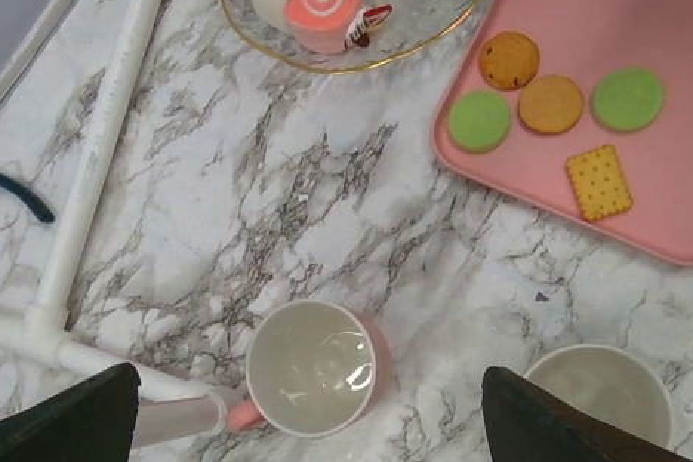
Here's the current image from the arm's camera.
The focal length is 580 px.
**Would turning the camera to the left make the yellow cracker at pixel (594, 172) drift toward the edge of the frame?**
yes

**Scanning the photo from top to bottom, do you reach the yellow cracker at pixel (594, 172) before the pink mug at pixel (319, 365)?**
yes

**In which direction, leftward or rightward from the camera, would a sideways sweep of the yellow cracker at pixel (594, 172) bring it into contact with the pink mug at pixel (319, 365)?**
leftward

